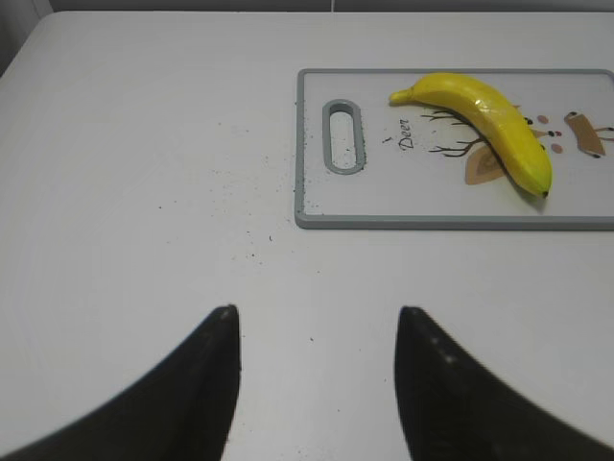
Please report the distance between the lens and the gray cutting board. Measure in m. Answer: around 0.453 metres
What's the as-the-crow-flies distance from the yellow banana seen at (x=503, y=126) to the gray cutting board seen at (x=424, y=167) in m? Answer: around 0.081 metres
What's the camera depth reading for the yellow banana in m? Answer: around 0.444 metres
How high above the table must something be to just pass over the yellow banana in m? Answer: around 0.034 metres
